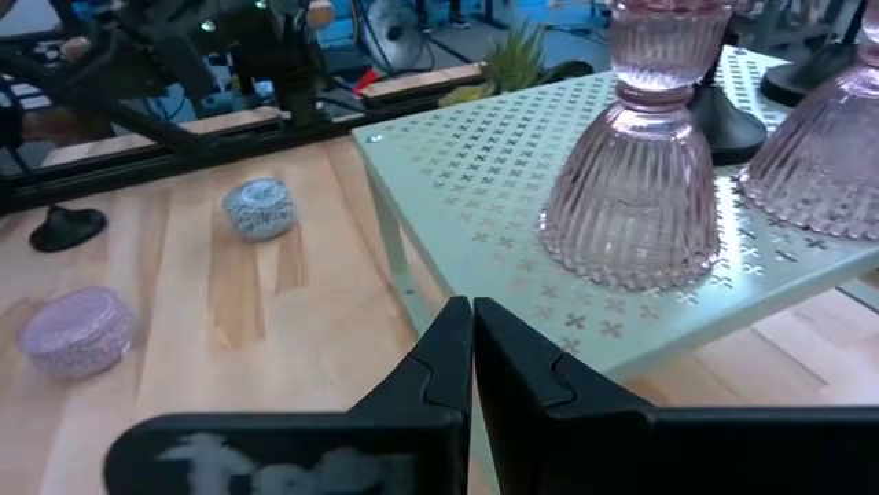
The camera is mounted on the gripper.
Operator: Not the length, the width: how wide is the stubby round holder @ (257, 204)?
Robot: 6 centimetres
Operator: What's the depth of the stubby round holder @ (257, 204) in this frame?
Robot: 41 centimetres
